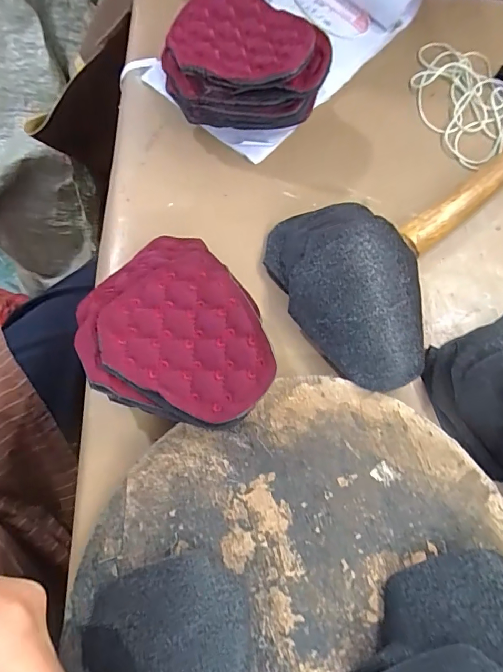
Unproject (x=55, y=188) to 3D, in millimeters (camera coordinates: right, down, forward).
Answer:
(-317, -236, 702)

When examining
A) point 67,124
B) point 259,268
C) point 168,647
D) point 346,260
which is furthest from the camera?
point 67,124

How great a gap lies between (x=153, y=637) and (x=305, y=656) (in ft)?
0.278

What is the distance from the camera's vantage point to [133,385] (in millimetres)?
240

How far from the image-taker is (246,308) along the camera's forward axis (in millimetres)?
248

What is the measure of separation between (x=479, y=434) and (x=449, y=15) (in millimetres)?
394

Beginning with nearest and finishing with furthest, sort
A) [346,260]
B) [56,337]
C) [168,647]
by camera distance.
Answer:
[168,647], [346,260], [56,337]

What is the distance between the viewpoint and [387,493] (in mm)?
256

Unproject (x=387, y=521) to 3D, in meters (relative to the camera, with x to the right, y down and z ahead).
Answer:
(0.083, 0.114, 0.251)

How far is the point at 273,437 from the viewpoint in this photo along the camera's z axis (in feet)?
0.866

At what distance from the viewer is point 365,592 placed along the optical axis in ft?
0.778

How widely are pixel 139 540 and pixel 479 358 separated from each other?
237 millimetres

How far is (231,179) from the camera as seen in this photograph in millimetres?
344

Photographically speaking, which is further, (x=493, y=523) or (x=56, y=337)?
(x=56, y=337)

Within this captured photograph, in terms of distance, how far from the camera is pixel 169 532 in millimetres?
241

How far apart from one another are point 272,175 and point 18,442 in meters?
0.306

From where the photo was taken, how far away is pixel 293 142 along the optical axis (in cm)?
35.7

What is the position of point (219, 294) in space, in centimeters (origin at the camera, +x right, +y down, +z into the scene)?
(-1.9, -2.4, 25.4)

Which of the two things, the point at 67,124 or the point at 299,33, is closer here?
the point at 299,33

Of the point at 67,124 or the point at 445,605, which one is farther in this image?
the point at 67,124

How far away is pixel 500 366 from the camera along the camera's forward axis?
0.869ft

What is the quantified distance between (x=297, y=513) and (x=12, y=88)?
29.53 inches

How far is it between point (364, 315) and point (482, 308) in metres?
0.106
